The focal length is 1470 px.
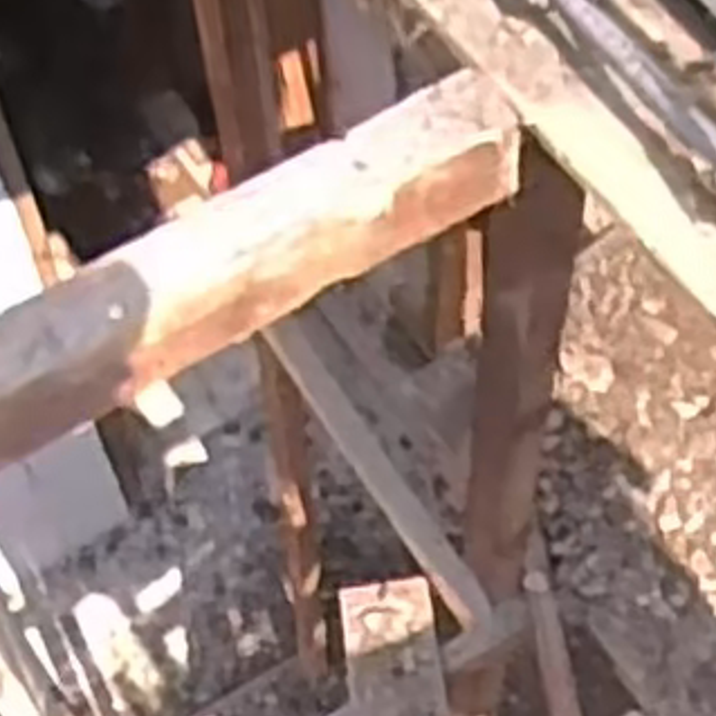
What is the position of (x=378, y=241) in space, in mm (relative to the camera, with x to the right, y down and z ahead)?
(11, -63, 824)

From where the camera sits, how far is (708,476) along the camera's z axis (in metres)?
1.87

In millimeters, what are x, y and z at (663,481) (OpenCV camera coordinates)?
(384, 156, 1853)

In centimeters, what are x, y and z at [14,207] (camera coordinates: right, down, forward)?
(-61.5, -26.6, 267.2)

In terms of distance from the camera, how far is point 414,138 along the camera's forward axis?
815mm

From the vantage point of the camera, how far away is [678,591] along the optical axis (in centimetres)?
180.5

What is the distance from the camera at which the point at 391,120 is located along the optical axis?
0.82 metres

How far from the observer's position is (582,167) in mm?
792

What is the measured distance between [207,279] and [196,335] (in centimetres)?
3.7

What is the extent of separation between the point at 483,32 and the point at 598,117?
3.29 inches

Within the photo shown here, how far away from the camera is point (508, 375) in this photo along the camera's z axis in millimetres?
1425

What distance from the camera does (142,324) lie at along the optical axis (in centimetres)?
76.8

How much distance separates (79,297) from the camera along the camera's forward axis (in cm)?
76.4

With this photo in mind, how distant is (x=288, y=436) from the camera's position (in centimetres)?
259.6
